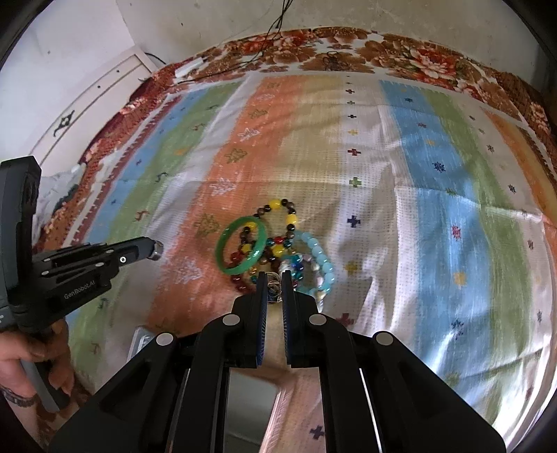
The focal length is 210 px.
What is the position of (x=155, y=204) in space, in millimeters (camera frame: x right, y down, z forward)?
(-209, -41, 321)

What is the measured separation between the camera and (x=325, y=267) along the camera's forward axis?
216 mm

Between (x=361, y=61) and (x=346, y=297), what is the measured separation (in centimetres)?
67.8

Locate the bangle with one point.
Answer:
[240, 246]

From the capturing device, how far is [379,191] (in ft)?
0.815

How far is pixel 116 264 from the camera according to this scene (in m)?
0.116

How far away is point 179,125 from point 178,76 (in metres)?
0.518

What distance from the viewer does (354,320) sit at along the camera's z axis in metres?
0.183

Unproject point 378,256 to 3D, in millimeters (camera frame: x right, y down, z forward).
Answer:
(108, 31, 210)

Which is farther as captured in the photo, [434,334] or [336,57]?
[336,57]

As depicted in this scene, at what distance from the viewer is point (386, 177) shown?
25.6cm

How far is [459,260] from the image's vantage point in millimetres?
182

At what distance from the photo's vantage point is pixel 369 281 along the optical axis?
20.0 cm

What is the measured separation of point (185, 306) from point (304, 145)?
0.939 ft

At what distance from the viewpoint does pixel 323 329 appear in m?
0.074

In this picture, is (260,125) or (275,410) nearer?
(275,410)

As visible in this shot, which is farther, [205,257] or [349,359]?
[205,257]

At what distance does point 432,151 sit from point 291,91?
33.9 cm
